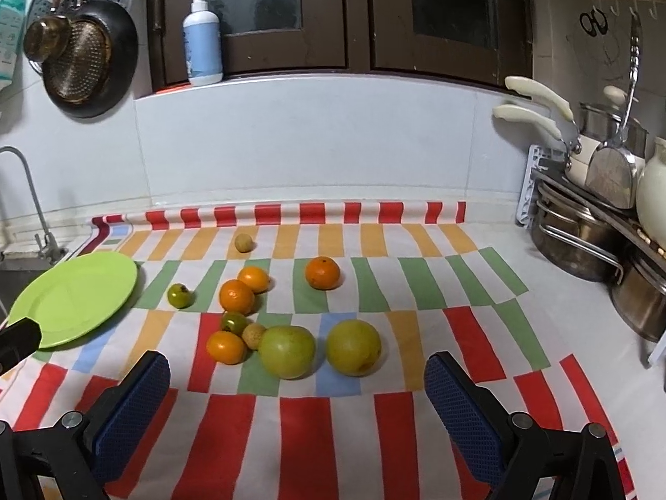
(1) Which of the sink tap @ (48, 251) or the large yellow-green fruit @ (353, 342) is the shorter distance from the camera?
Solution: The large yellow-green fruit.
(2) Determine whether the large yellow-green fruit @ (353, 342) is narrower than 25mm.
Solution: No.
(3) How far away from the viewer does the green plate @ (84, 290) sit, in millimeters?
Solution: 382mm.
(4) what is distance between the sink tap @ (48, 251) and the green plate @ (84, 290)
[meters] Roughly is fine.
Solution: 0.21m.
